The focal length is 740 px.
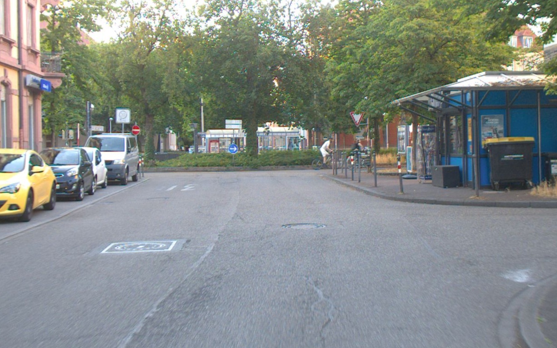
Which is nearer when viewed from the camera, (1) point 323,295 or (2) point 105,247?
(1) point 323,295

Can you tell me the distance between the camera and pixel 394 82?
30694mm

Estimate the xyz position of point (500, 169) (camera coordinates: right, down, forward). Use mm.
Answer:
(5896, -118, 19657)

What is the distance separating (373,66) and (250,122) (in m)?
17.2

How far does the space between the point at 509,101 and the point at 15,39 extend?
20174 millimetres

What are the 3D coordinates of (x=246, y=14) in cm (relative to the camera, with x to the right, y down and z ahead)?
(-192, -911, 4407)

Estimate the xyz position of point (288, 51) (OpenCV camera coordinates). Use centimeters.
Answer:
(60, -691, 4346)

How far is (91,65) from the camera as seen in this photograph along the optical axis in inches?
1817

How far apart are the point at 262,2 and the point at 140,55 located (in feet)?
29.7

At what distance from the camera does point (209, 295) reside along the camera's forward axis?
7552 millimetres

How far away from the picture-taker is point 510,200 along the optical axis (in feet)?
57.5

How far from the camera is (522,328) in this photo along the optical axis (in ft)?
21.2

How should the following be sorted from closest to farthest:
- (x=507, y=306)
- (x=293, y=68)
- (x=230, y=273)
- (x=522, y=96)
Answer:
(x=507, y=306), (x=230, y=273), (x=522, y=96), (x=293, y=68)

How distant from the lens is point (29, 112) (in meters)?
31.6

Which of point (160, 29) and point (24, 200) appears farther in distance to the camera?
point (160, 29)

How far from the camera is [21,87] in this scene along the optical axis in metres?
30.8

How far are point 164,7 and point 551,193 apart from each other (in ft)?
109

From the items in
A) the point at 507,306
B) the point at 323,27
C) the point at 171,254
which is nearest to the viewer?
the point at 507,306

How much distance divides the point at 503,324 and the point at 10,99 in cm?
2667

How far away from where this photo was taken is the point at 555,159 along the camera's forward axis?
63.7ft

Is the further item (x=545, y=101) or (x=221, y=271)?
(x=545, y=101)

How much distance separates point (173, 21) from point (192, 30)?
5965 millimetres

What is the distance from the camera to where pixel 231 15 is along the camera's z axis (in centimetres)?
4796
